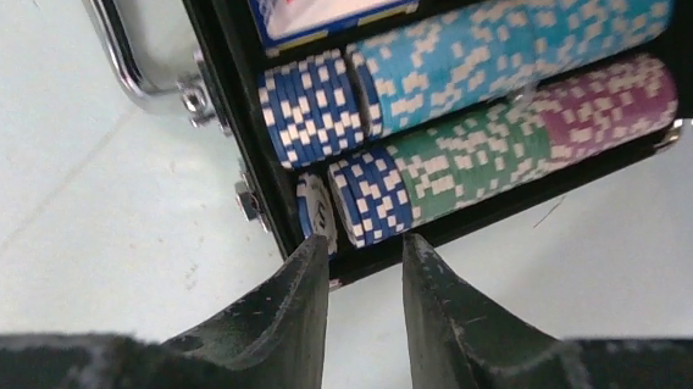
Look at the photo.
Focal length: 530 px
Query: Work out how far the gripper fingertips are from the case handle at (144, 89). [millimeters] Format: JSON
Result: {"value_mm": 120}
